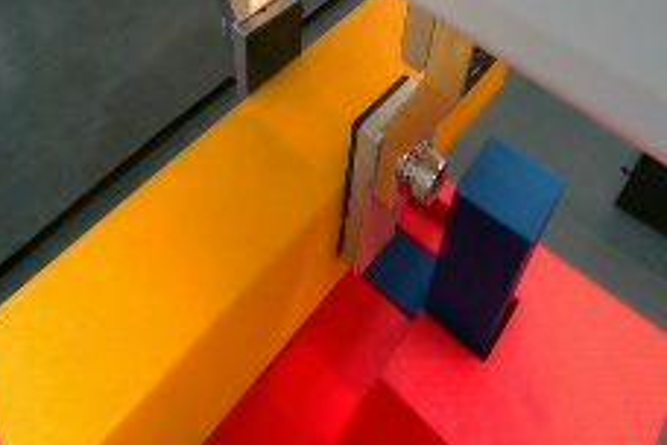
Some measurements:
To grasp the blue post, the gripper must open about 3.0 cm.
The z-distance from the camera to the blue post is 16.6 cm.
